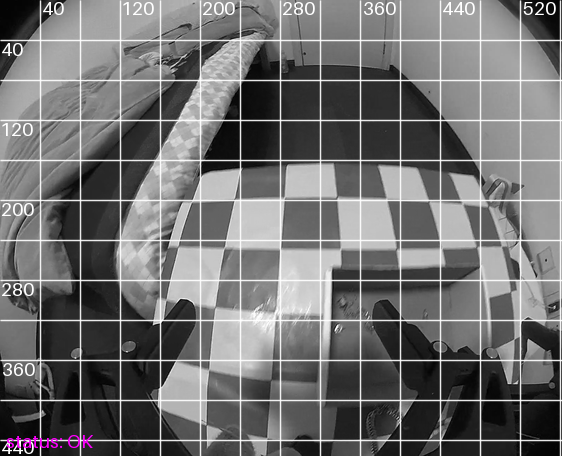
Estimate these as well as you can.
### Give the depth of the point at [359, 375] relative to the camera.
189mm.

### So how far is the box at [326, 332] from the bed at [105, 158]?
569mm.

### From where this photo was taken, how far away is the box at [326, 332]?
154mm.

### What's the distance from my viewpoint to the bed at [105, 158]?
358mm.

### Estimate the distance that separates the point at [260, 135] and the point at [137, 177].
866mm.

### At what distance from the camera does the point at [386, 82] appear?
1302mm.

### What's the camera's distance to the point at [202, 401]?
189mm.

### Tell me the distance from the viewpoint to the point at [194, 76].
535mm.

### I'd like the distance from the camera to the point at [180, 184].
373mm.

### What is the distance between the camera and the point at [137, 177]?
323mm.

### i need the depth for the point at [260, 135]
1055mm.

